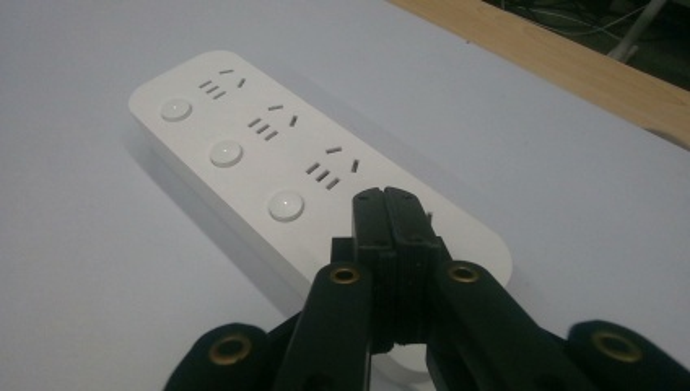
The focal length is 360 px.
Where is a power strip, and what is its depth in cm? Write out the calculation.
Location: (269, 160)
Edges: (269, 261), (354, 137)
Size in pixels = √((354 - 269)² + (261 - 137)²) = 150 px
True size ≈ 7.0 cm
Depth = focal length × true size / size in pixels = 360 × 7.0 / 150 = 16.8 cm
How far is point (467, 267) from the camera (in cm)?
7.2
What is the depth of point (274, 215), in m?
0.146
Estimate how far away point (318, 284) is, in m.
0.068
